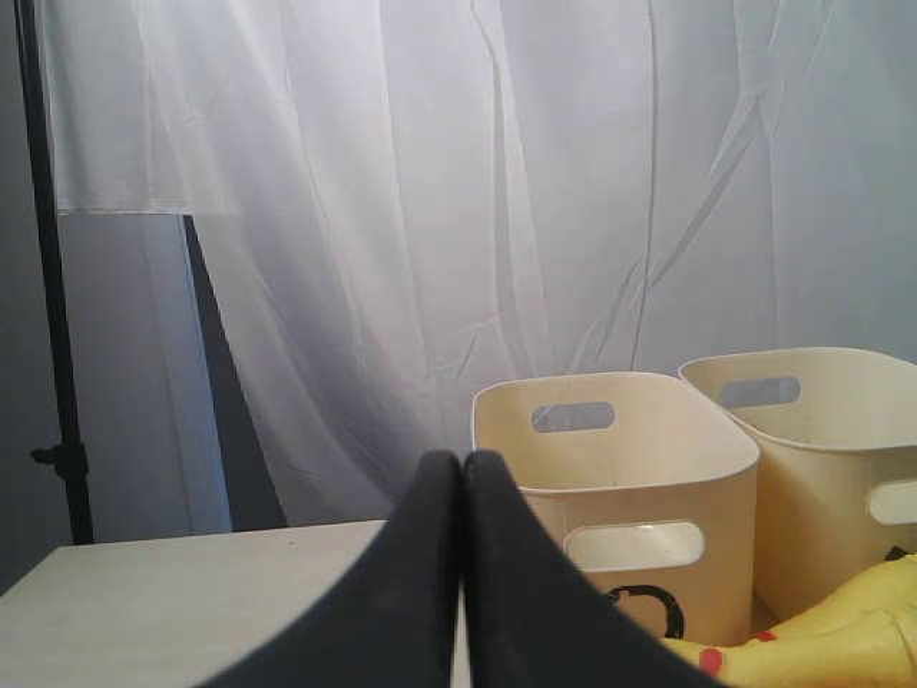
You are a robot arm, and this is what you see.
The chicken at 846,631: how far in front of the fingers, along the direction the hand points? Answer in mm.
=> The approach depth from the fingertips to the chicken at 846,631 is about 193 millimetres.
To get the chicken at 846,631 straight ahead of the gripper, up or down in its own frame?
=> To aim directly at the chicken at 846,631, the end effector must shift, in its own frame, down.
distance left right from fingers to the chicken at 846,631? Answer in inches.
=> With respect to the gripper tips, the lateral displacement of the chicken at 846,631 is 8 inches right.
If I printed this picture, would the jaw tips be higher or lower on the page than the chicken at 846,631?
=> The jaw tips are higher in the picture.
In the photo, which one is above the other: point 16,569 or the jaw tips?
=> In the photo, the jaw tips are above point 16,569.
